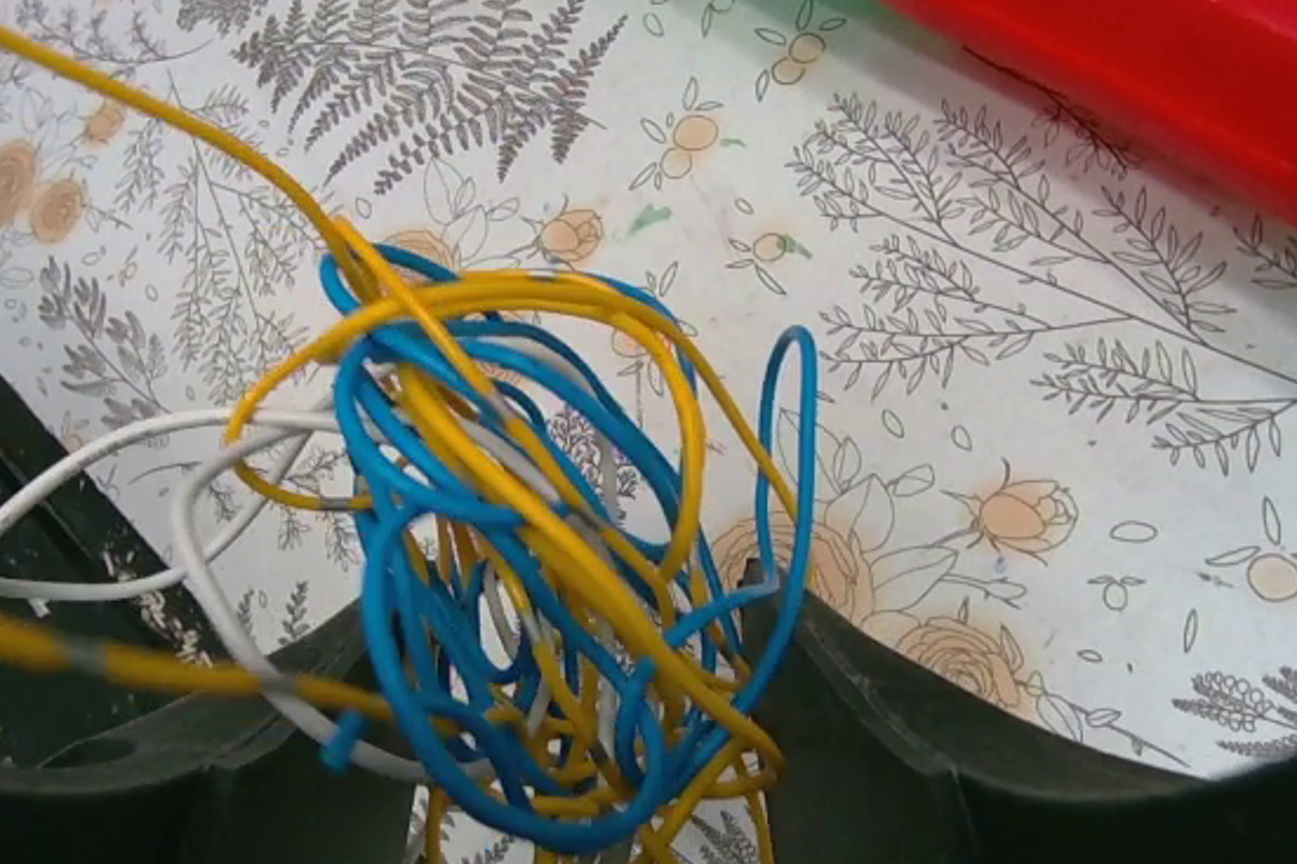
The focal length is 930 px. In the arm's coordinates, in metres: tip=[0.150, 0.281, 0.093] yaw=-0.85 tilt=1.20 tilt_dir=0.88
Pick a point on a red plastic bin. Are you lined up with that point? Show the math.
Red plastic bin: pixel (1180, 10)
Where the gripper would land if it went straight down: (590, 586)
Offset right in the picture ≈ 0.106 m
Offset up in the picture ≈ 0.107 m
Picture right, in the arm's axes = (cos(yaw), sin(yaw)) = (cos(-0.85), sin(-0.85)) = (0.660, -0.751)
Picture up, in the arm's axes = (-sin(yaw), cos(yaw)) = (0.751, 0.660)
Move = offset right × picture right + offset up × picture up = 0.106 × (0.660, -0.751) + 0.107 × (0.751, 0.660) = (0.150, -0.009) m
Goal = tip + move = (0.150, 0.281) + (0.150, -0.009) = (0.300, 0.272) m
Distance to move = √(0.150² + (-0.009)²) = 0.150 m
Lined up (within 0.02 m)? 0.150 ≥ 0.02, so no
